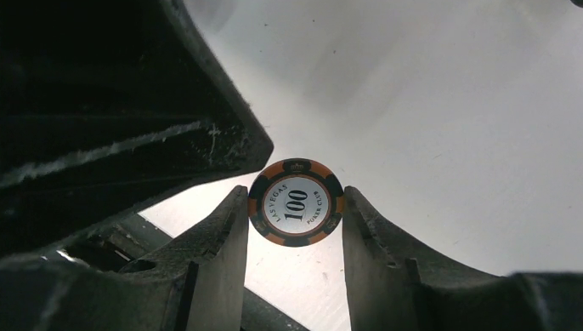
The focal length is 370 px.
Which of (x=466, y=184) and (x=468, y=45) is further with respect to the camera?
(x=466, y=184)

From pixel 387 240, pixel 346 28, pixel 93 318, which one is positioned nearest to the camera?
pixel 93 318

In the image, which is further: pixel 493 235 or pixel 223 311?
pixel 493 235

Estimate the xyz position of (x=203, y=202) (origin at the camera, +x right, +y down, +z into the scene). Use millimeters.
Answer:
(-49, 21, 206)

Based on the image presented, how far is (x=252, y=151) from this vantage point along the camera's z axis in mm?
120

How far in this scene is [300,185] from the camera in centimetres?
14.7

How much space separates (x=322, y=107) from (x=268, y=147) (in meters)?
0.081

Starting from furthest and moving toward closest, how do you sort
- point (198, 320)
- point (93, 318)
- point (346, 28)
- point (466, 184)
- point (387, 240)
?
point (466, 184)
point (346, 28)
point (387, 240)
point (198, 320)
point (93, 318)

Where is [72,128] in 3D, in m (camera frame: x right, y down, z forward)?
(-0.044, -0.008, 0.074)

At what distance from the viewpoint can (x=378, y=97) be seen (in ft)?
0.646

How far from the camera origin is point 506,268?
23.4 centimetres

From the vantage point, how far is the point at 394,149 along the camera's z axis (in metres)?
0.206

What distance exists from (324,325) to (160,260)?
0.183m

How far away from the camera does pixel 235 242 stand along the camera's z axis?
10.1cm

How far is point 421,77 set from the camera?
0.196 meters

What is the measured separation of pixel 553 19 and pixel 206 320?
0.752 feet

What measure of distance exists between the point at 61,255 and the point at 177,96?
0.160 m

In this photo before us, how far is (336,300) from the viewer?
230 mm

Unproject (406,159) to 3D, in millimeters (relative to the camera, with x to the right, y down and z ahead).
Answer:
(66, -4, 208)

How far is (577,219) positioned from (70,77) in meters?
0.279

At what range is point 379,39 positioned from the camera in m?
0.188

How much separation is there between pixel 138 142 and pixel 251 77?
112mm

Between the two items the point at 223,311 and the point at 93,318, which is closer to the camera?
the point at 93,318
